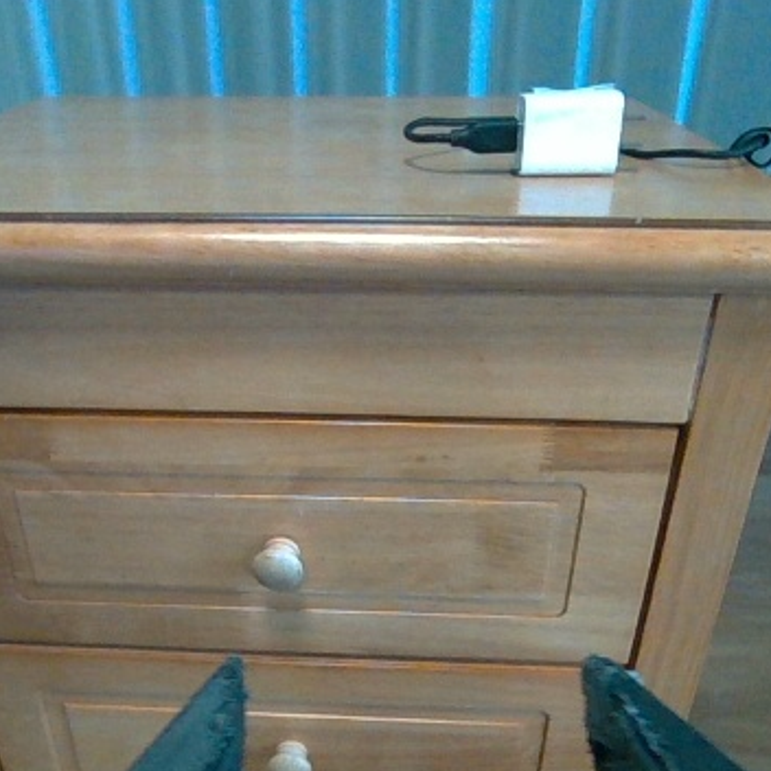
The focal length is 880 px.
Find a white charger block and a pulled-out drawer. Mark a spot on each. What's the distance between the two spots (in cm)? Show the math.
White charger block: pixel (570, 128), depth ~ 40.0 cm
Pulled-out drawer: pixel (439, 539), depth ~ 42.9 cm
Gap across the image ~ 20.0 cm
Depth gap = 42.9 - 40.0 = 2.9 cm
Total distance = sqrt(gap across the image**2 + depth gap**2) = sqrt(20.0**2 + 2.9**2) = 20.2 cm
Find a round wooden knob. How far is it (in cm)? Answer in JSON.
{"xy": [277, 566], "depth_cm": 42.2}
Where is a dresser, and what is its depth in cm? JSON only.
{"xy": [189, 384], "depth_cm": 39.3}
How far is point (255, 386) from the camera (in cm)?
39.1
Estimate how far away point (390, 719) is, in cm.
49.7
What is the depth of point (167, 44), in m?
1.276
